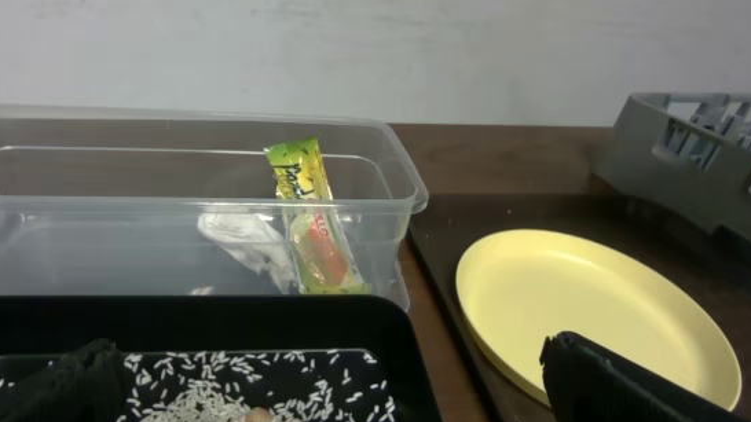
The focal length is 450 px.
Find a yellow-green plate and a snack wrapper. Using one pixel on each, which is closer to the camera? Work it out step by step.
Yellow-green plate: at (545, 283), depth ≈ 36.5 cm
Snack wrapper: at (322, 254), depth ≈ 28.2 cm
Comparison: 28.2 < 36.5
Closer: snack wrapper
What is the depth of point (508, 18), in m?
0.584
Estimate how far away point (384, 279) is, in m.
0.312
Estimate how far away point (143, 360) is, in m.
0.272
